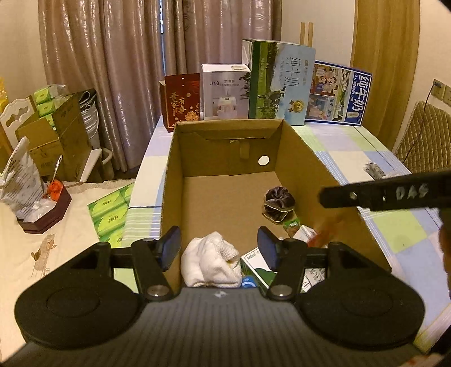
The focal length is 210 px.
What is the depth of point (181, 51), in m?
1.230
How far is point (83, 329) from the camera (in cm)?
3.6
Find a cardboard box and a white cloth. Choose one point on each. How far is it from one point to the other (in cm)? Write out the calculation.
Cardboard box: pixel (307, 158), depth ≈ 31.5 cm
White cloth: pixel (210, 261), depth ≈ 22.6 cm
Difference in the image plane ≈ 19.6 cm
Depth difference = 31.5 - 22.6 = 8.9 cm
Total distance = √(difference in the image plane² + depth difference²) = √(19.6² + 8.9²) = 21.5 cm
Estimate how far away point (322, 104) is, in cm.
65.8
